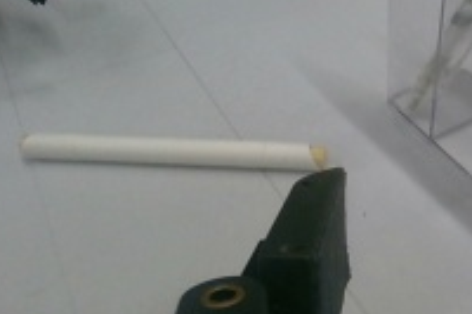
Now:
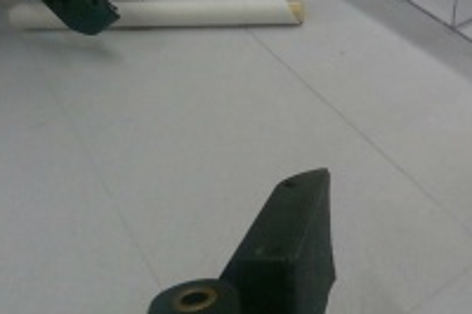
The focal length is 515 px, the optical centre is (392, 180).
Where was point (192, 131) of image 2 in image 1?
hidden
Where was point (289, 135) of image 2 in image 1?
out of view
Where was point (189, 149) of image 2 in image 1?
out of view
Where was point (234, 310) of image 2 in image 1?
on the gripper
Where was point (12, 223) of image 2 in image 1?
out of view
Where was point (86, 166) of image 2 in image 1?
out of view
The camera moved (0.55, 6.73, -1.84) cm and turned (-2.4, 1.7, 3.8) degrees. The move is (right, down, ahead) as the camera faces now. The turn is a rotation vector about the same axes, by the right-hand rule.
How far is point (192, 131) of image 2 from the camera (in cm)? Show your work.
Match in image 1: hidden, so can't triangulate
Depth ≈ 21.1 cm
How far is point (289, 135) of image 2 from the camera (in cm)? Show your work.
Match in image 1: out of view, so can't triangulate
Depth ≈ 21.0 cm
